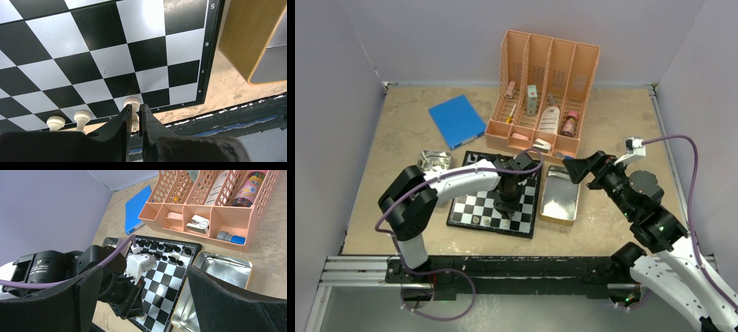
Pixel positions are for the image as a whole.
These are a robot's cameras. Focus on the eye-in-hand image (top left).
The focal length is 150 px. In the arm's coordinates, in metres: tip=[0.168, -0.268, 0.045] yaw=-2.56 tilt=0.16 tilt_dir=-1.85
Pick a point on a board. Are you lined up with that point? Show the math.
Board: at (205, 57)
Spot straight below the gripper: (136, 94)
Error right in the image ≈ 0.066 m
Error up in the image ≈ 0.044 m
Image right, in the arm's axes = (cos(yaw), sin(yaw)) = (cos(-2.56), sin(-2.56)) = (-0.836, -0.549)
Image up, in the arm's axes = (-sin(yaw), cos(yaw)) = (0.549, -0.836)
Move = error right · image right + error up · image up = 0.066 · (-0.836, -0.549) + 0.044 · (0.549, -0.836) = (-0.031, -0.073) m
Goal = tip + move = (0.168, -0.268) + (-0.031, -0.073) = (0.137, -0.341) m
Length of the move = √((-0.031)² + (-0.073)²) = 0.079 m
Lined up (within 0.02 m)? 0.079 ≥ 0.02, so no
